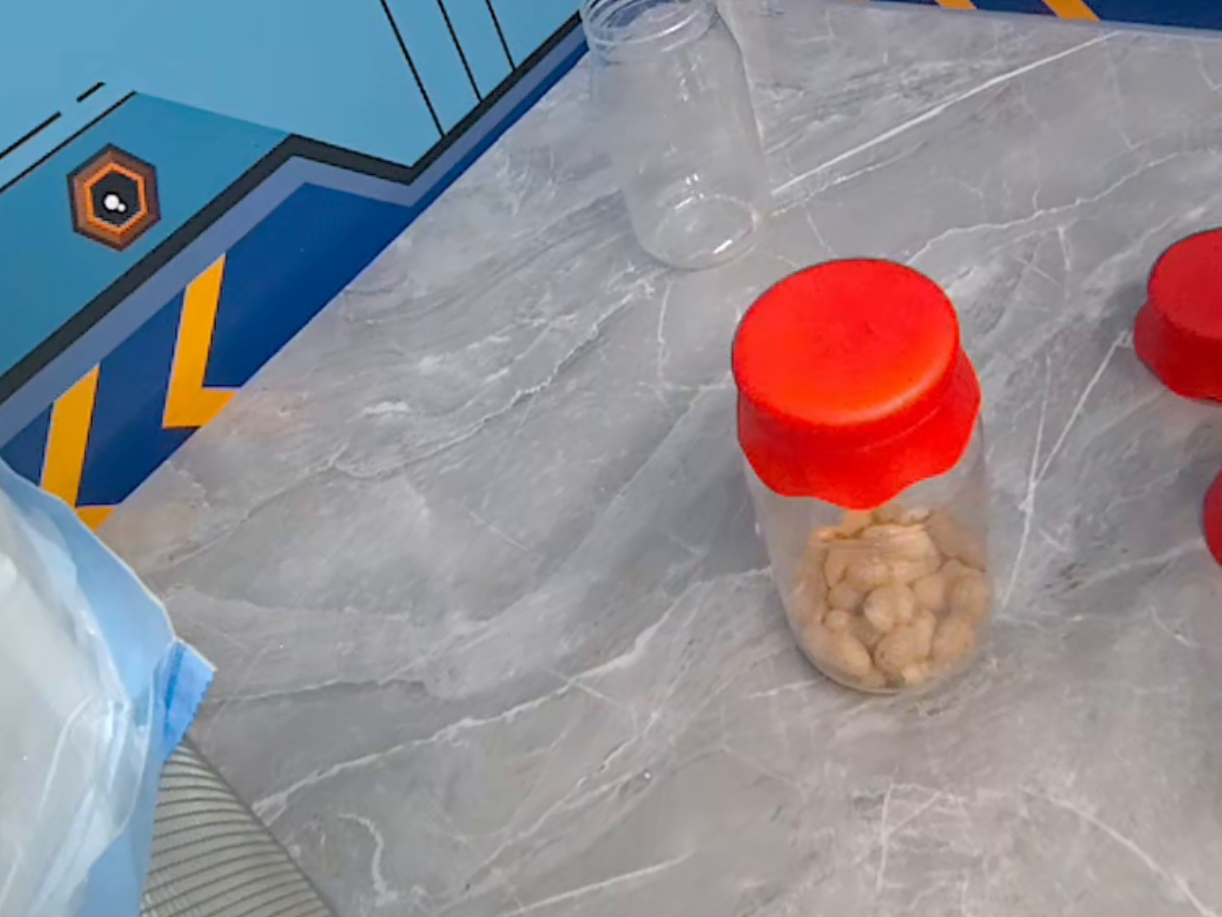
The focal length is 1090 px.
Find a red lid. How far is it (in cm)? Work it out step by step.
Position in the image: (857, 391)
Edge pixels: (813, 266), (885, 500)
Span in pixels = sqrt((885 - 813)^2 + (500 - 266)^2) = 245 px
Real span ≈ 7.0 cm
Distance = focal length * real span / span in pixels = 1090 * 7.0 / 245 = 31.1 cm
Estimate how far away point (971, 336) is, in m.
0.484
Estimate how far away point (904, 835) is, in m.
0.346
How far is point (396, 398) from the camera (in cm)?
54.8
